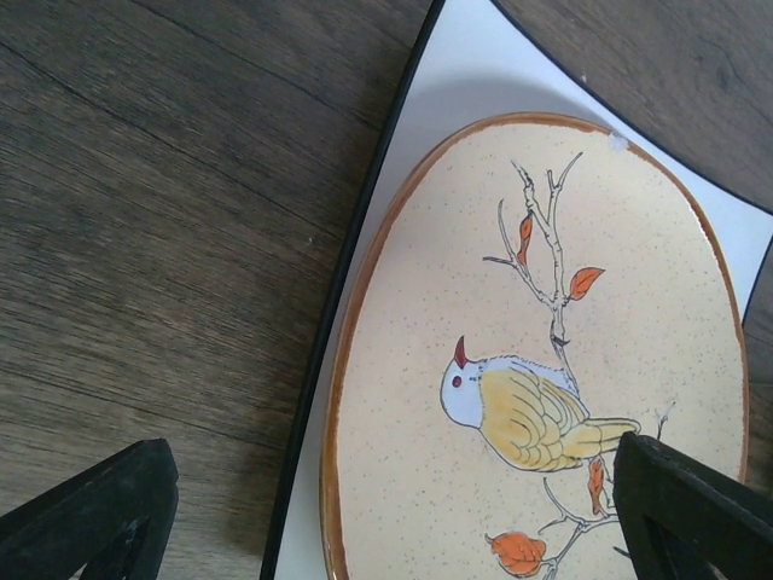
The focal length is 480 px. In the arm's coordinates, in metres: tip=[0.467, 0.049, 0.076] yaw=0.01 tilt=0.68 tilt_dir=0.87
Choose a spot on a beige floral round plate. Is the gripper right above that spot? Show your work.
Beige floral round plate: pixel (544, 313)
Going straight down, the gripper lands at: (341, 436)
Error right in the picture ~ 0.082 m
Error up in the picture ~ 0.032 m
Picture right, in the arm's axes = (cos(yaw), sin(yaw)) = (cos(0.01), sin(0.01)) = (1.000, 0.010)
Picture up, in the arm's axes = (-sin(yaw), cos(yaw)) = (-0.010, 1.000)
Move = error right * picture right + error up * picture up = 0.082 * (1.000, 0.010) + 0.032 * (-0.010, 1.000) = (0.082, 0.033) m
Target = tip + move = (0.467, 0.049) + (0.082, 0.033) = (0.549, 0.082) m
Distance to move = sqrt(0.082**2 + 0.033**2) = 0.088 m
Lined up (within 0.02 m)? 0.088 >= 0.02, so no
